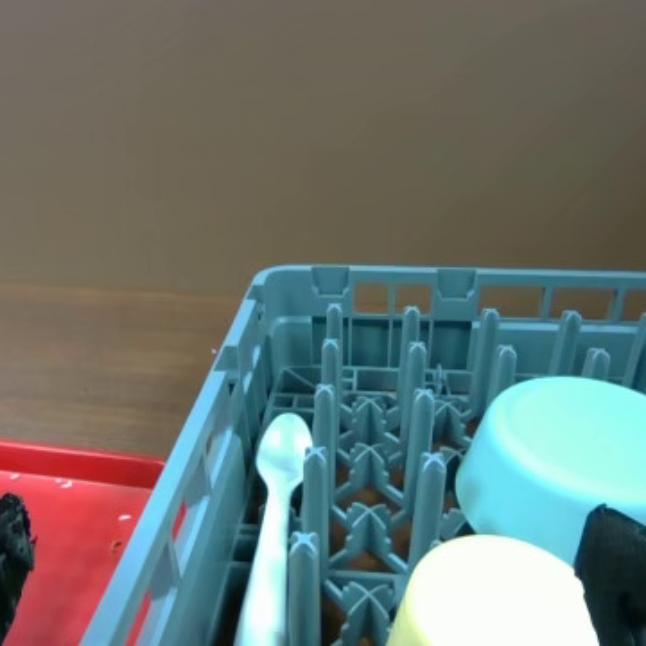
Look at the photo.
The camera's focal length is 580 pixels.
To line up with the bowl located at (582, 447), the gripper must shift right.
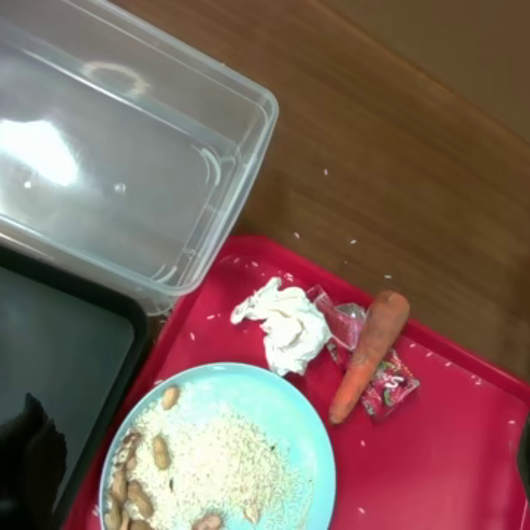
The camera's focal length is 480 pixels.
To line up with the plate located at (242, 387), the gripper must shift left.
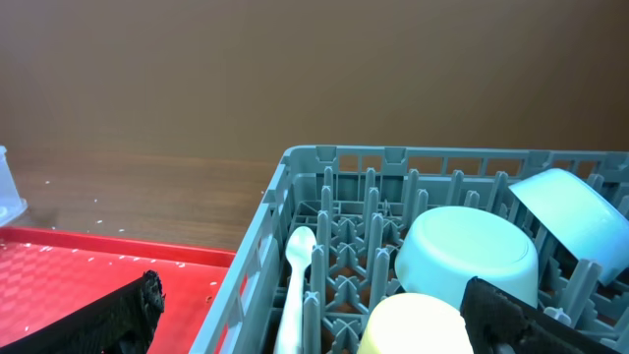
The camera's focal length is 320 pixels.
To line up with the bowl located at (575, 212), the gripper must shift right.
